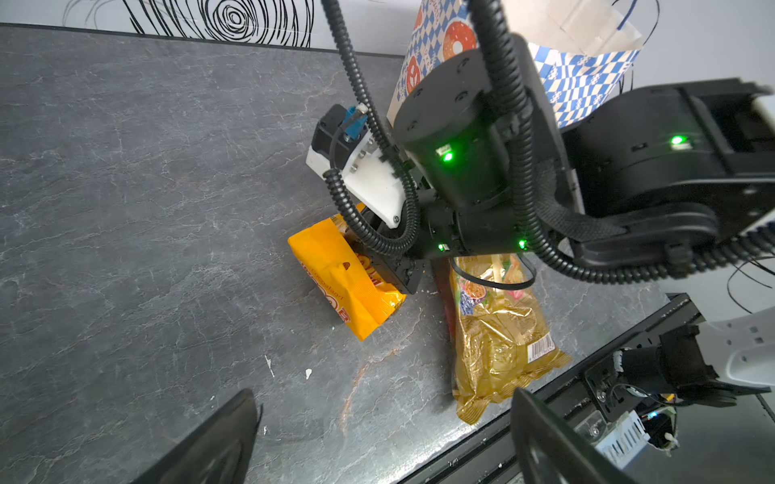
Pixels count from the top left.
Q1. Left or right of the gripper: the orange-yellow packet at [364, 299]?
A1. left

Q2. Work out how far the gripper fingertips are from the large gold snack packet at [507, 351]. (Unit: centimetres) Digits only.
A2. 31

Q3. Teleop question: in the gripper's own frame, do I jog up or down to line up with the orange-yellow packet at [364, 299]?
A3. down

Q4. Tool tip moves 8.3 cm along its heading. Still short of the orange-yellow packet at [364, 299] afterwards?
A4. yep

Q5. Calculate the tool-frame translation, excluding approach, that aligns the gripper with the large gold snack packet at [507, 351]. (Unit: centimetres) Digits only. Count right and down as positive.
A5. (16, 18)

